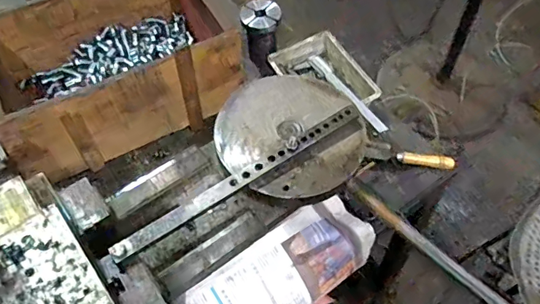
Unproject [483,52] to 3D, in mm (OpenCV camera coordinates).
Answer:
(818, -383, 1812)

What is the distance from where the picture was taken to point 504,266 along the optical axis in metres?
0.708

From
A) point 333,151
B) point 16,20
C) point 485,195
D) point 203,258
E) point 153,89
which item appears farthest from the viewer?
point 485,195

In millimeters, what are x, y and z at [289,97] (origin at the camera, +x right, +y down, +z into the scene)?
(26, -73, 626)

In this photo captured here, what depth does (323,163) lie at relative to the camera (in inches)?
22.51

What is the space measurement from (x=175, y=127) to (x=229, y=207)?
0.230 m

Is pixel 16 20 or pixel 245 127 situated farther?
pixel 16 20

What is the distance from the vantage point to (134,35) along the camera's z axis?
32.30 inches

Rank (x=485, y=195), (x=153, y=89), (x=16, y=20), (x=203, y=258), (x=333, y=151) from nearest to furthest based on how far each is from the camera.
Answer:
(x=203, y=258), (x=333, y=151), (x=153, y=89), (x=16, y=20), (x=485, y=195)

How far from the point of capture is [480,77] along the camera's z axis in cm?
175.5

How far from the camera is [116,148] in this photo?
2.378 feet

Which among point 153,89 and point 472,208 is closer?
point 153,89

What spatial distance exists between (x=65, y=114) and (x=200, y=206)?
0.248 meters

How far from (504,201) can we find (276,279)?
1.163m

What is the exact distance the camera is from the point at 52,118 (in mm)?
628

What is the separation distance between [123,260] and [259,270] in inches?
7.23

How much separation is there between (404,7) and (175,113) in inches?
63.01

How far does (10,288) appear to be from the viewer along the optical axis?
16.93 inches

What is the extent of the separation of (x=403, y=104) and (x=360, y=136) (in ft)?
3.838

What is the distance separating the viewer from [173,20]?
856 mm

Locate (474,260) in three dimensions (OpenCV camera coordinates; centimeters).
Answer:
(31.7, 16.8, 73.5)

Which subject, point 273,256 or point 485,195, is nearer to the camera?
point 273,256

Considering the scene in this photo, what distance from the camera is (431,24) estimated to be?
1.965m
